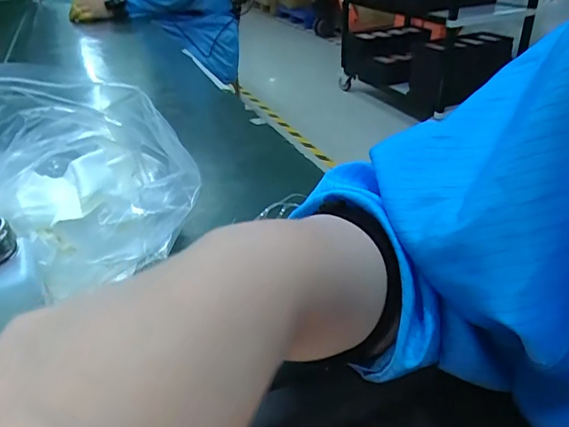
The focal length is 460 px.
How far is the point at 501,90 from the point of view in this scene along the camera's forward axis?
0.218 m

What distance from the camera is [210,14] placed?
1.559 metres

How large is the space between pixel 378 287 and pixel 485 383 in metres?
0.085

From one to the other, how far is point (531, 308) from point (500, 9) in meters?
2.668

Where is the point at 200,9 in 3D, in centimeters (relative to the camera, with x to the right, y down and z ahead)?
(-27.8, -67.9, 153.0)

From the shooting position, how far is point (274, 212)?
0.481m

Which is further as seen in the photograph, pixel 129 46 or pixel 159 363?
pixel 129 46

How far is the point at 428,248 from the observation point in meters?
0.196

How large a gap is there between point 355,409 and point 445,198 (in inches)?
5.06

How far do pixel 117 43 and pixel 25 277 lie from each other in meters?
1.350

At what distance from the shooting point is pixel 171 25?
139.3 centimetres

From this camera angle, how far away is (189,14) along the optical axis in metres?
1.548

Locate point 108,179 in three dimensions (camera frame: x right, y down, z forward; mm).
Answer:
(-137, -26, 360)

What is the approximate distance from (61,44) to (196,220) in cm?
184.4

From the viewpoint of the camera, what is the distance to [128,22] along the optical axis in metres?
1.414

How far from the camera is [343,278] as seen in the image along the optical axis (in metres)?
0.212

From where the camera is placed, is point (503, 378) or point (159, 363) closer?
point (159, 363)

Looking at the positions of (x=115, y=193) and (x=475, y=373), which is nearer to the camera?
(x=475, y=373)

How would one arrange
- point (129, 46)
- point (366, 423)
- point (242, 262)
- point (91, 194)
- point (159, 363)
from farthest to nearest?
point (129, 46), point (91, 194), point (366, 423), point (242, 262), point (159, 363)

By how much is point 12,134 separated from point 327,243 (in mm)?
258

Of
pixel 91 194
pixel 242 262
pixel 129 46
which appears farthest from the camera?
pixel 129 46

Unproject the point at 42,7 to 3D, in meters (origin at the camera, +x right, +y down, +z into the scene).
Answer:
(-0.923, -0.786, 1.770)

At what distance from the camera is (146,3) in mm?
1387
